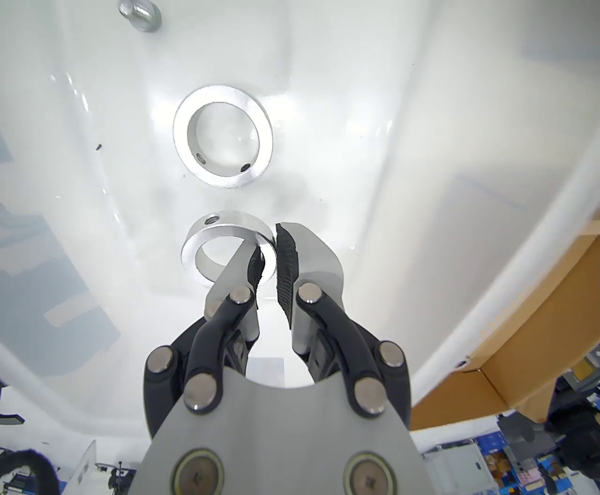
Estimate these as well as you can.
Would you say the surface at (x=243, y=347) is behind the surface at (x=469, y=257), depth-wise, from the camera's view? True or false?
False
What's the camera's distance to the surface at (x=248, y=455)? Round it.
Around 2 inches
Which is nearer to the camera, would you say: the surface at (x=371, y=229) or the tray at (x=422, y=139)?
The tray at (x=422, y=139)
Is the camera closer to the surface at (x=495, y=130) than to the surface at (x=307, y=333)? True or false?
False
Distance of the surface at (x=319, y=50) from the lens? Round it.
Around 4 inches
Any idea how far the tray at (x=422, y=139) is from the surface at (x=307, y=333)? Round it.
Around 5 inches
